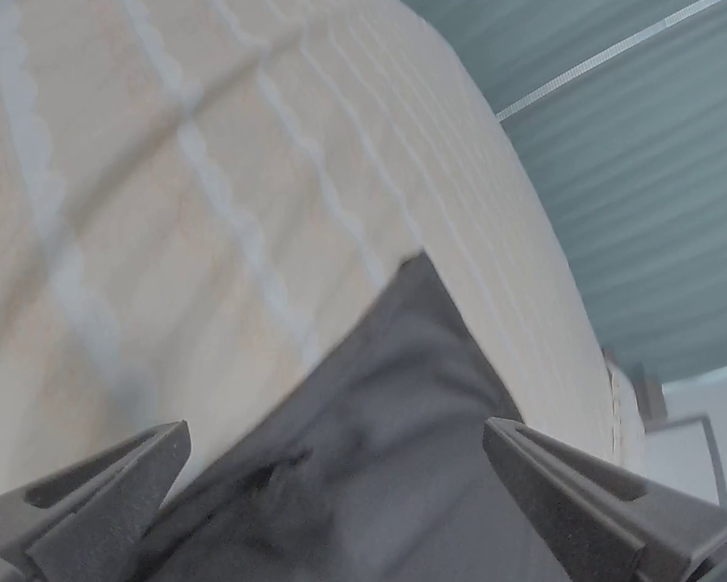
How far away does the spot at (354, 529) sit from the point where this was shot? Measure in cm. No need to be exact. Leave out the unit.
13
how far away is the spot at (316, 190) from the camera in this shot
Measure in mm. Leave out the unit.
190
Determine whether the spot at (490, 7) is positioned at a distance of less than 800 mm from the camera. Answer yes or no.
No
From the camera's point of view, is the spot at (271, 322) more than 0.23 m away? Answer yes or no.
No
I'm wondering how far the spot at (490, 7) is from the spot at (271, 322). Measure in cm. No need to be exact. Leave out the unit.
173
